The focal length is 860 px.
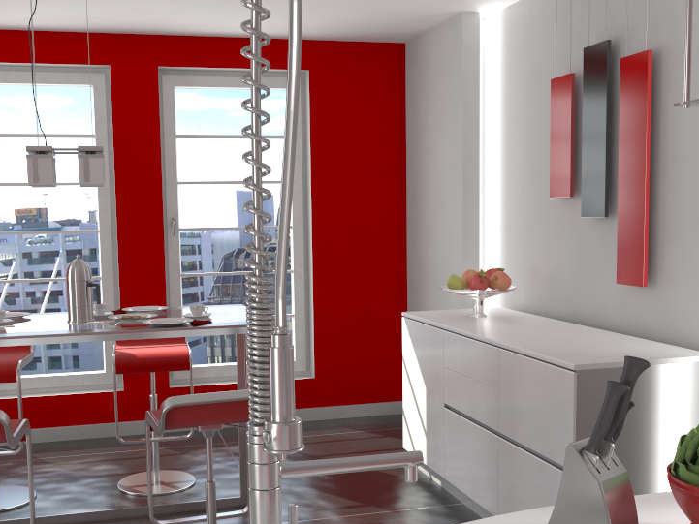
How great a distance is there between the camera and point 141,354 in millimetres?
4376

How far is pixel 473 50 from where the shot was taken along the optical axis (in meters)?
5.15

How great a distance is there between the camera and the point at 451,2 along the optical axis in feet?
16.1

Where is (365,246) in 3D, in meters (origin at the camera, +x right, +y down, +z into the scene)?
(0.11, -0.11, 6.01)

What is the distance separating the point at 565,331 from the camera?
398 centimetres

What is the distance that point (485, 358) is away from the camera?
12.6ft

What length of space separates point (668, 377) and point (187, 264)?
344cm

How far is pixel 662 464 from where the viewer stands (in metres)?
3.26

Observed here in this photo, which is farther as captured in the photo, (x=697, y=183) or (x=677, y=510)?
(x=697, y=183)

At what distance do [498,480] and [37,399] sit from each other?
3.15 meters

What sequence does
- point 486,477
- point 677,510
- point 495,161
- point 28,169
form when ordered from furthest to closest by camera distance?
point 495,161 → point 486,477 → point 28,169 → point 677,510

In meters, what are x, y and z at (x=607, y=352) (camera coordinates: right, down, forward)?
(1.01, 0.36, 3.40)

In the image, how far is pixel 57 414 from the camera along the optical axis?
5.47 m

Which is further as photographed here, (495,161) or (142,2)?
(495,161)

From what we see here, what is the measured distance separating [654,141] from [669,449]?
1326 mm

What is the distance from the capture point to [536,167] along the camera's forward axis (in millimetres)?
4745

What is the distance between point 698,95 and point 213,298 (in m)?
3.42

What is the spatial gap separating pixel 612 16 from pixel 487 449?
206 centimetres

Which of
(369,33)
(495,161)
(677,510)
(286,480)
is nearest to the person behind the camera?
(677,510)

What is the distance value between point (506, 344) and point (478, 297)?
0.89 meters

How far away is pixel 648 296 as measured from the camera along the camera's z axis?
151 inches

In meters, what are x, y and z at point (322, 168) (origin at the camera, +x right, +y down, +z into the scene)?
(-0.19, -0.64, 5.90)

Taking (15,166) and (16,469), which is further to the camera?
(15,166)
